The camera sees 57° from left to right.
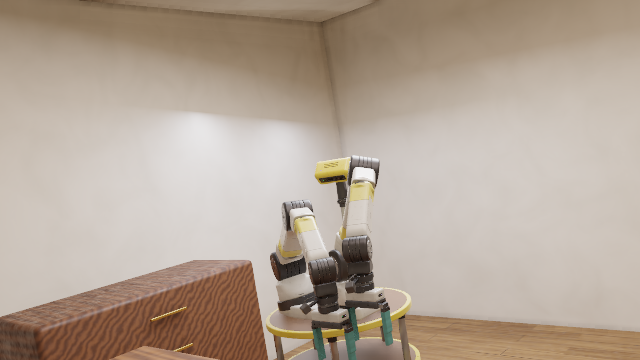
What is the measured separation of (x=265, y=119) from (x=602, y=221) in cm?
258.5

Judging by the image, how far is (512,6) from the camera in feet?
13.630

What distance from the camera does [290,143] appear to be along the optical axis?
4.903 m

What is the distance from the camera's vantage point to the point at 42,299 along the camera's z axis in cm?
332.6

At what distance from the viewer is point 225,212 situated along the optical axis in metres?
4.337

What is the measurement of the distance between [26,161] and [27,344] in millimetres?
1124

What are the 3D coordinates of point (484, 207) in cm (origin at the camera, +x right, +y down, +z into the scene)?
(126.8, 21.2, 451.5)

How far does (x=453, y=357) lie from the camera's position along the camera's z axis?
3.983 meters

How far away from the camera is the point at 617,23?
3726mm

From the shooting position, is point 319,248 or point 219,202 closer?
point 319,248

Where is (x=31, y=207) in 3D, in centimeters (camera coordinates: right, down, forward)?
(-164.0, 15.6, 332.8)

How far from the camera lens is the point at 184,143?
4.128 metres

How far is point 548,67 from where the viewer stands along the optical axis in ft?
13.282

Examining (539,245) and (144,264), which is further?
(539,245)

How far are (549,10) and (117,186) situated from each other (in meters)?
3.105

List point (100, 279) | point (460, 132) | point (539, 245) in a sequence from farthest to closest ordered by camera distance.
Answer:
point (460, 132)
point (539, 245)
point (100, 279)

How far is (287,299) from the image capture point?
2282 mm

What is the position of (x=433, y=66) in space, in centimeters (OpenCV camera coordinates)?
(89.9, -89.9, 463.7)

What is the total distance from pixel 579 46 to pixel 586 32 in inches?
3.80

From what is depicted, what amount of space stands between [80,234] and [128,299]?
792mm

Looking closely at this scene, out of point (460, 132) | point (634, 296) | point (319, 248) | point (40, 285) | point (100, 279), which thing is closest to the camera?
point (319, 248)

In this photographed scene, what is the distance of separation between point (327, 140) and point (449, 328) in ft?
6.259

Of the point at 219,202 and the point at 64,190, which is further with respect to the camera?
the point at 219,202
